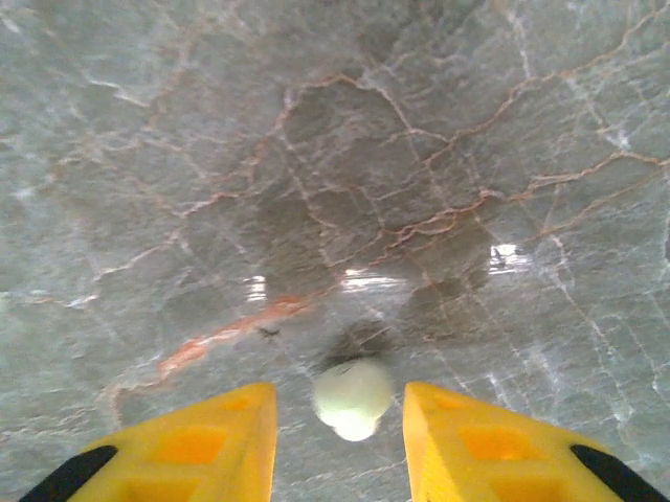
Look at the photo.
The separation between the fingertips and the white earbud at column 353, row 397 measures 0.7 centimetres.
